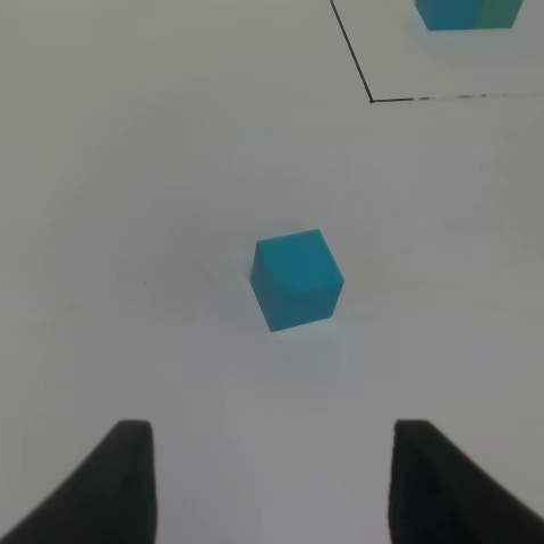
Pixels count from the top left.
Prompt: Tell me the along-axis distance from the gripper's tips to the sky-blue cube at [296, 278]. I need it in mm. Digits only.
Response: 246

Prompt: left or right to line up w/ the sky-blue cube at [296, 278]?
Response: right

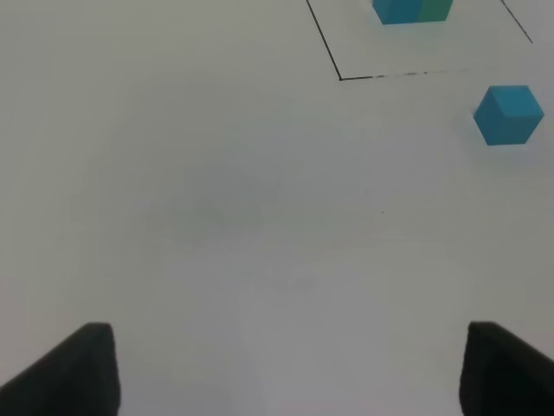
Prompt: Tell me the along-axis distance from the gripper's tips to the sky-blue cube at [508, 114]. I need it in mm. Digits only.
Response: 371

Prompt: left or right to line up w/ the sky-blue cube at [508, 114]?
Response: right

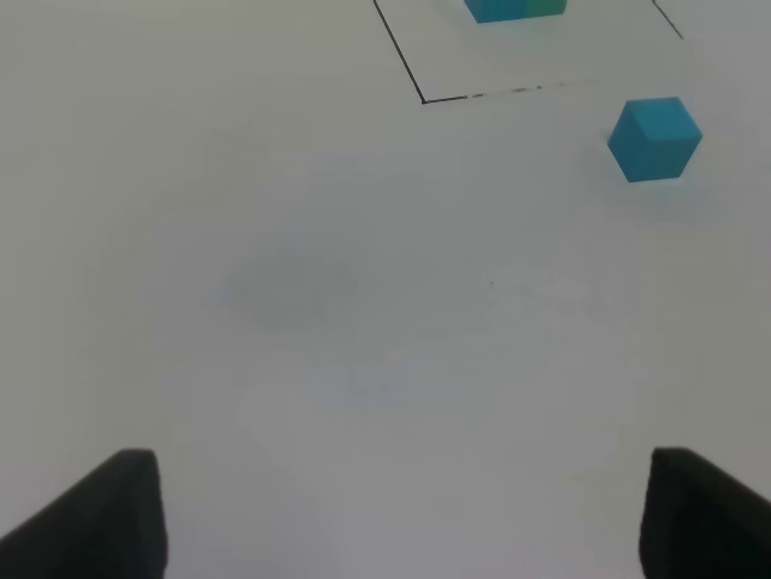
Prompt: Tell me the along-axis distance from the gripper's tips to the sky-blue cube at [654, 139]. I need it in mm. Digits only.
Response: 383

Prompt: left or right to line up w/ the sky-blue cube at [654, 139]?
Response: right

